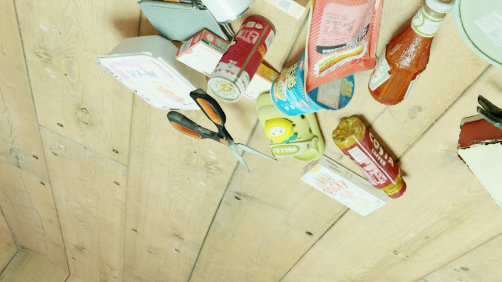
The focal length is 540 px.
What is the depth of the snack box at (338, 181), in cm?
104.5
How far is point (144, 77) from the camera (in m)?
0.884
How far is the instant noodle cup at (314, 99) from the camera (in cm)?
81.4
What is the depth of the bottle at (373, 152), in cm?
92.2
